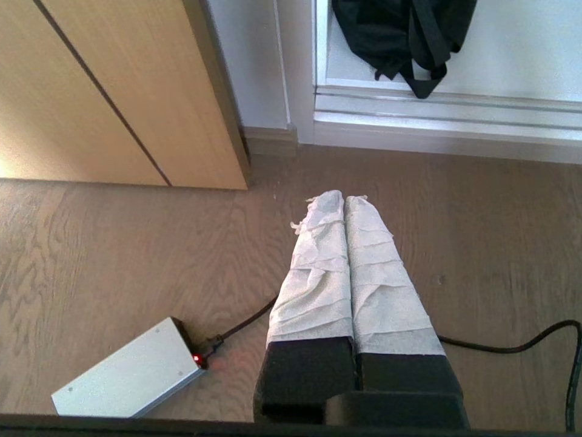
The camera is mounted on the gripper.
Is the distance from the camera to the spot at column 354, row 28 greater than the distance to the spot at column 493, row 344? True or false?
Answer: True.
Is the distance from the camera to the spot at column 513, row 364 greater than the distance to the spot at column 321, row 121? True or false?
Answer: False.
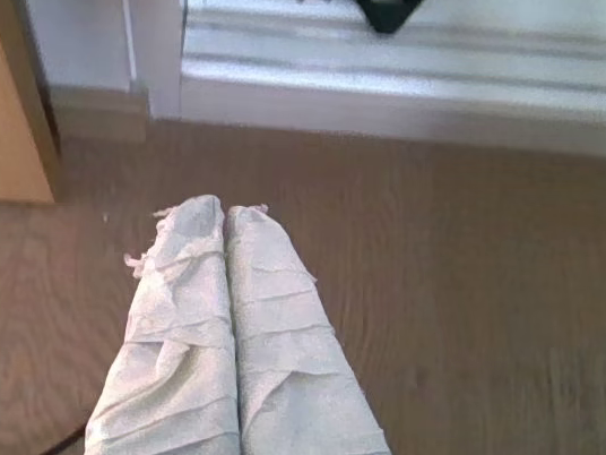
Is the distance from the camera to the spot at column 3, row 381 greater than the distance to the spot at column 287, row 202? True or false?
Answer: False.
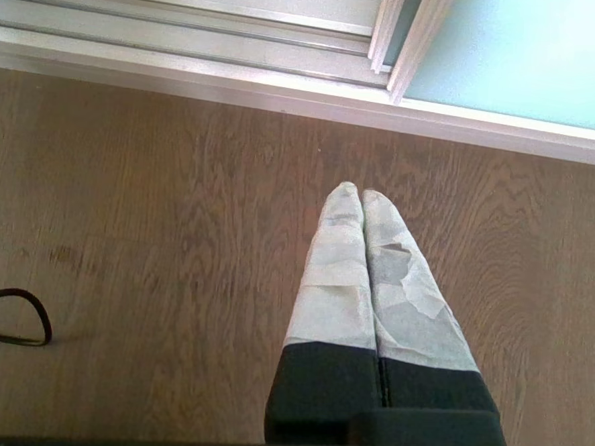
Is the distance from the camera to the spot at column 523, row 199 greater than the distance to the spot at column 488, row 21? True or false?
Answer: True.
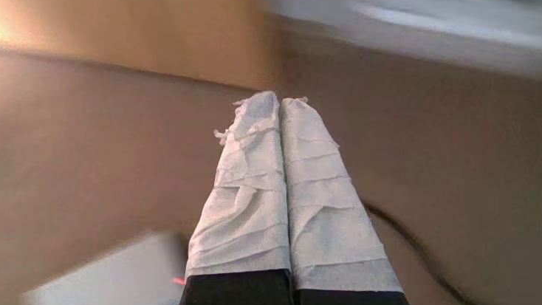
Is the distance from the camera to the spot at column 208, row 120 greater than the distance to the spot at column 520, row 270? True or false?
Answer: True.
